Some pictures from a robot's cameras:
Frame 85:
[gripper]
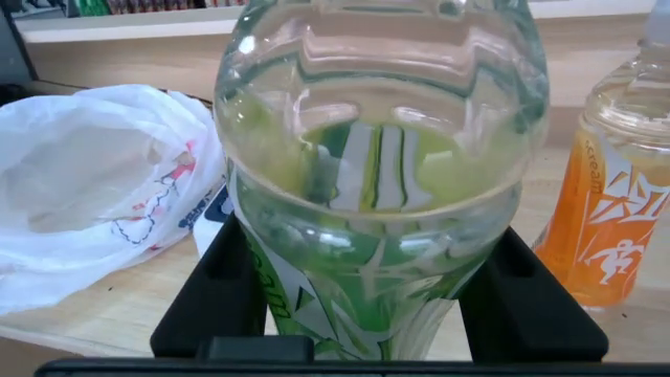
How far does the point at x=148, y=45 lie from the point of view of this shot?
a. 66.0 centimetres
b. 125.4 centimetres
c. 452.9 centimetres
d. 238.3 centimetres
a
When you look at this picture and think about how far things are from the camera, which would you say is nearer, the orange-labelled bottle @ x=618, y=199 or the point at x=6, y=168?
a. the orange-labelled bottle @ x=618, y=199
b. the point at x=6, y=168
a
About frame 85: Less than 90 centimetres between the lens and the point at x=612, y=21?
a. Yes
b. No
a
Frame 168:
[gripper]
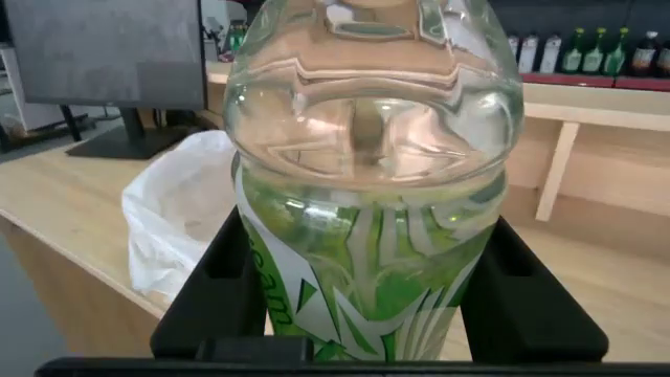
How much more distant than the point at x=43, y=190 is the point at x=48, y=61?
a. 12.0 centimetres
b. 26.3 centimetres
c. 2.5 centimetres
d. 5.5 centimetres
a
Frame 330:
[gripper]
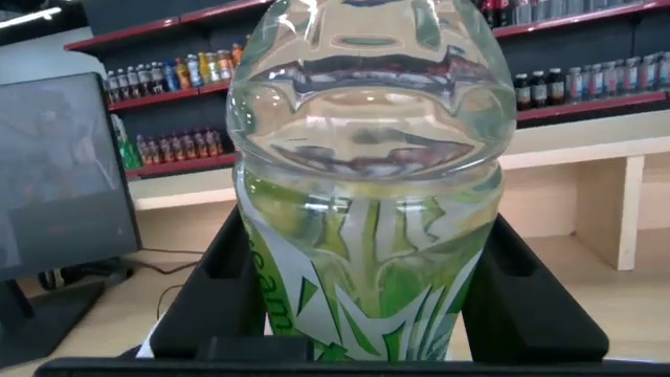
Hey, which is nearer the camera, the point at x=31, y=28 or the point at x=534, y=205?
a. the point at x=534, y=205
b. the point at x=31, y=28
a
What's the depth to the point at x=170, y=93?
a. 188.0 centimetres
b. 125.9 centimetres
a
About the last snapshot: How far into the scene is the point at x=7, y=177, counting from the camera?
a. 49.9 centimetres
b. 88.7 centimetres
a
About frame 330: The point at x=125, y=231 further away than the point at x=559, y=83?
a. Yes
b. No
b
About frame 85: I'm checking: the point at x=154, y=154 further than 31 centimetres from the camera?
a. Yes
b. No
a
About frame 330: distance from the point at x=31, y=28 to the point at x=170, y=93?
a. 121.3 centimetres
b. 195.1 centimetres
a
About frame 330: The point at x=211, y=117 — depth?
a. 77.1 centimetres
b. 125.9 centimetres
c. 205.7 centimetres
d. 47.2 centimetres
c
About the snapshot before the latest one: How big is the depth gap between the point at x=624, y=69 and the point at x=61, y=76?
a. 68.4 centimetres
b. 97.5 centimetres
a
